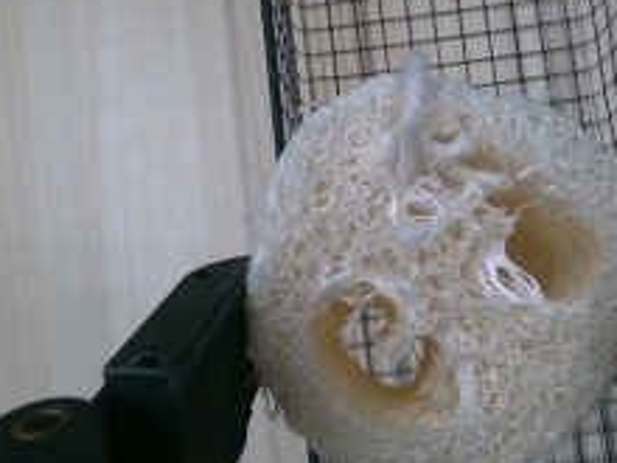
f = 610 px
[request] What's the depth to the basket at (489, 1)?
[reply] 29.7 centimeters
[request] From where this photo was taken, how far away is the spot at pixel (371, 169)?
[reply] 8.2 centimeters
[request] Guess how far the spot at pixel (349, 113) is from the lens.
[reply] 8.5 centimeters
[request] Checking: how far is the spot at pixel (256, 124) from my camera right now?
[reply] 30.5 centimeters
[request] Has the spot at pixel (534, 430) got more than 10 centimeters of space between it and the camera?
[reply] No
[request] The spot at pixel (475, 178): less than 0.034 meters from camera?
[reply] No
